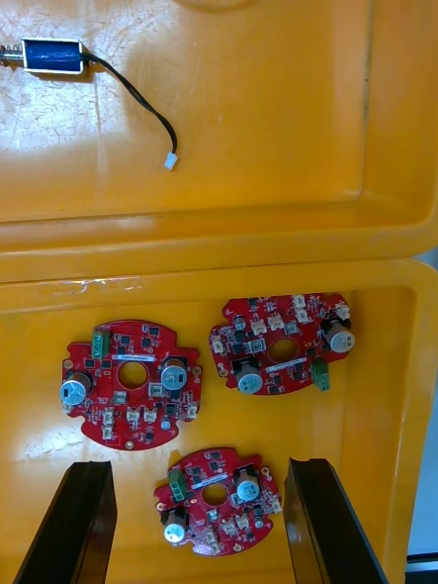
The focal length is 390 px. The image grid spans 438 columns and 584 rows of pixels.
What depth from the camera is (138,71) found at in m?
0.21

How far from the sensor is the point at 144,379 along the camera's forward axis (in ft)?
0.85

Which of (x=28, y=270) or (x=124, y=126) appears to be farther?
(x=124, y=126)

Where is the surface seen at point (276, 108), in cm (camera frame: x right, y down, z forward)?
(3.2, -10.4, 22.0)

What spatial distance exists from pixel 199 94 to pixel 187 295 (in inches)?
4.56

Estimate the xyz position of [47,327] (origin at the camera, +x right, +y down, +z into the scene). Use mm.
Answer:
(-111, 23, 247)

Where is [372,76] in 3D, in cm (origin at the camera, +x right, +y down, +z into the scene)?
(8.5, -12.0, 21.7)

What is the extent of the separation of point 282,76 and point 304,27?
0.03 metres

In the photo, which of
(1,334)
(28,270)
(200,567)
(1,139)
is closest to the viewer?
(28,270)

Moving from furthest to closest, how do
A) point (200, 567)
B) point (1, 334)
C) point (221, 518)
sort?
point (200, 567) → point (221, 518) → point (1, 334)

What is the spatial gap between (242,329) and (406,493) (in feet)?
0.44

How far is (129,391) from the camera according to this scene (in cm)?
25.7

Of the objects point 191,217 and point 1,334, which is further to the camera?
point 1,334

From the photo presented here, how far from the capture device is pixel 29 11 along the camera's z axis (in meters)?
0.19

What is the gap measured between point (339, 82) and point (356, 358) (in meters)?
0.17

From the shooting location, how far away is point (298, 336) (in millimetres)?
255

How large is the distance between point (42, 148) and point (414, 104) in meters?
0.20

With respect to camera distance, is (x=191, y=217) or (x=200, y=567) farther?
(x=200, y=567)

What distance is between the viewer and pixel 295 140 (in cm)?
22.6

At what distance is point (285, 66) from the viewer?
0.21 metres

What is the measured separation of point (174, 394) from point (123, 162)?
0.492ft

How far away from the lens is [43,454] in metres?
0.28

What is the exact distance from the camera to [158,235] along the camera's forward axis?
0.18m
